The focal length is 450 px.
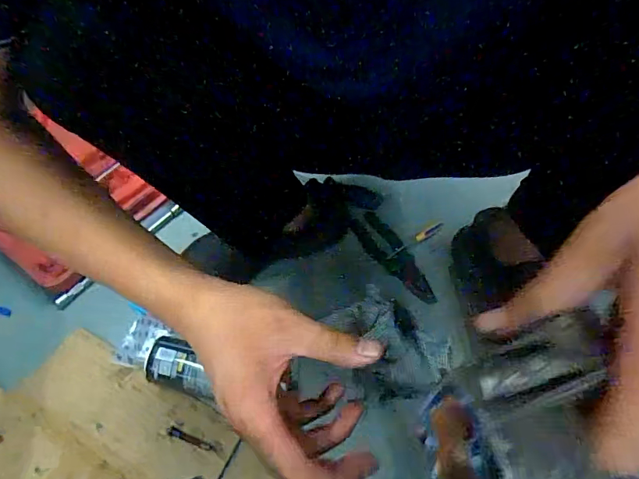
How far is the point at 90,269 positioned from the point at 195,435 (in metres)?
0.336

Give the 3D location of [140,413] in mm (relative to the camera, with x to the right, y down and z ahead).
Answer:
(-240, 232, 599)

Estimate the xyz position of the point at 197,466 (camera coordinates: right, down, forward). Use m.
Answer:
(-0.150, 0.277, 0.553)

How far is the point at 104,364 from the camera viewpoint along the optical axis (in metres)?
0.641

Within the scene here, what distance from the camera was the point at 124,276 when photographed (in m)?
0.317

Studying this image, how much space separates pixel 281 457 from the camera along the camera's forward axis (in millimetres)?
265

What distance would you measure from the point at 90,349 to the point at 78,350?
19 mm

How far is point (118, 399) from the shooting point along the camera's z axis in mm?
614

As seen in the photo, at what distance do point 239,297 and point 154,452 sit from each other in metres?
0.388

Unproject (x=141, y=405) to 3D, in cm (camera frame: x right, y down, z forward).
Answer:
(-24.0, 22.3, 60.6)

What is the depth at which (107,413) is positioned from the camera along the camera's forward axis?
604 millimetres

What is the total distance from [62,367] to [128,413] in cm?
13.4

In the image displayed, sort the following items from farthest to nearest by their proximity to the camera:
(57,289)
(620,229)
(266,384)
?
(57,289)
(266,384)
(620,229)

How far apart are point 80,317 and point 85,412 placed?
0.547ft

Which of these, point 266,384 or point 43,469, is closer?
point 266,384

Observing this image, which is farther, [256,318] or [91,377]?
[91,377]

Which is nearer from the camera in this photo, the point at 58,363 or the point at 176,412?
the point at 176,412

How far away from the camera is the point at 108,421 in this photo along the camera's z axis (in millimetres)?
598

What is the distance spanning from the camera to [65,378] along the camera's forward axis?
638 mm

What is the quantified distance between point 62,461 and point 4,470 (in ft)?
0.237

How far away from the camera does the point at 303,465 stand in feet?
0.881

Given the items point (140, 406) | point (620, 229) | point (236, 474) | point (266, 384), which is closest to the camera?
point (620, 229)

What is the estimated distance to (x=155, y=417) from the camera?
0.592 metres
